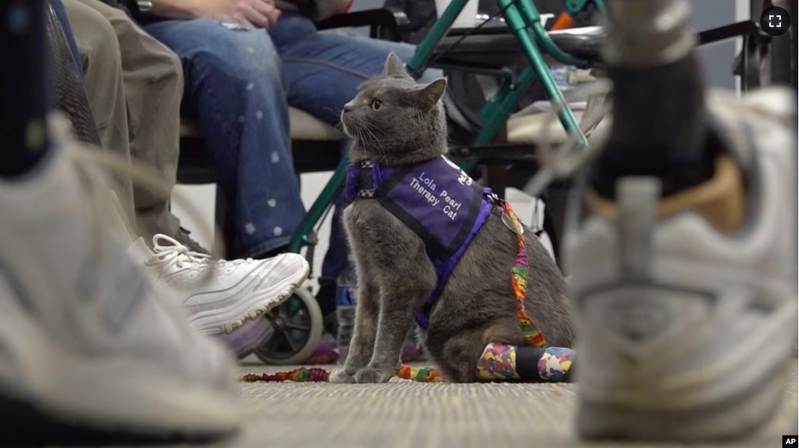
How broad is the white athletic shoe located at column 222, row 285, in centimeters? 9.3
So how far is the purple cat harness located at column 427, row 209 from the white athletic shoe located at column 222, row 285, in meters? 0.273
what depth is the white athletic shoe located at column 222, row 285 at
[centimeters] 217.3
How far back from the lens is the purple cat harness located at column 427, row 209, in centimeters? 215.0
